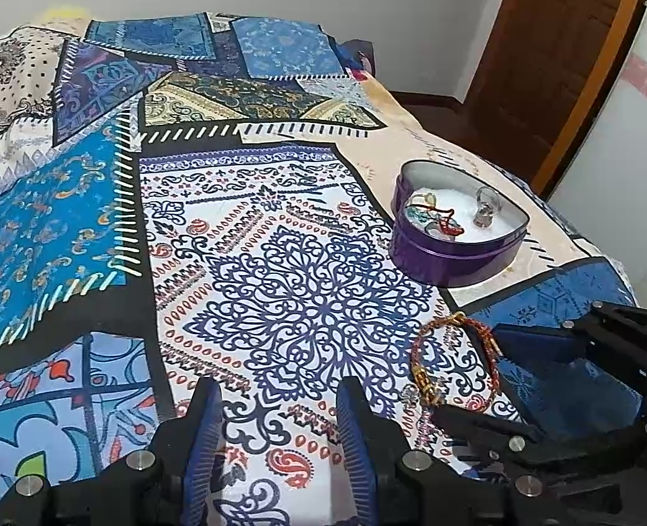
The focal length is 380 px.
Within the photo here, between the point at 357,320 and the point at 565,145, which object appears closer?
the point at 357,320

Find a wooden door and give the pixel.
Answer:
(572, 17)

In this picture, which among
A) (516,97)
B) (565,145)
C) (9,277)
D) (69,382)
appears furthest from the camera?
(516,97)

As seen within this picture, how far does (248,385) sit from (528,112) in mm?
2098

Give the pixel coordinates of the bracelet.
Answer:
[454,363]

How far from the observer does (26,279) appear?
18.4cm

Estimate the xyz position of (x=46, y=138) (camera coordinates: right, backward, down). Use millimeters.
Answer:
(-322, -349, -157)

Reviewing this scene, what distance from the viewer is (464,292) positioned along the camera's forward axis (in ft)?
0.758

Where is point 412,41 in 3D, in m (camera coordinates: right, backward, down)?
(0.486, -1.705, -1.143)

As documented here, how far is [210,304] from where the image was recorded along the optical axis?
192 mm

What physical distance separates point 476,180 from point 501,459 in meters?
0.206

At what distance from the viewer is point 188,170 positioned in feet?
0.887

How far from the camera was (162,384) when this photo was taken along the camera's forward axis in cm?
13.5

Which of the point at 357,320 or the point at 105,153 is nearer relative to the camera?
the point at 357,320

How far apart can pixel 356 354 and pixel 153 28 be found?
0.785m

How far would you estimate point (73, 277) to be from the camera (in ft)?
0.534

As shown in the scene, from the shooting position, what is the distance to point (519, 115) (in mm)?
1760

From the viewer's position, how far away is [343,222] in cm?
26.6

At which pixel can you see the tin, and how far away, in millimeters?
(459,246), 211 millimeters

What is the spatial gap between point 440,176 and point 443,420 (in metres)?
0.188
